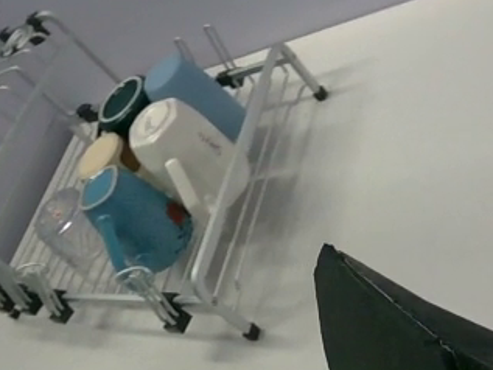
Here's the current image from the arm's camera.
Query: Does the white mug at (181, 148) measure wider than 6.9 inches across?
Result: No.
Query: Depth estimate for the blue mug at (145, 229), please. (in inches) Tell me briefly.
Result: The blue mug at (145, 229) sits about 23.8 inches away.
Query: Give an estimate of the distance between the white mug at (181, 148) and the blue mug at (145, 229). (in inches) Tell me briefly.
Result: Just about 3.5 inches.
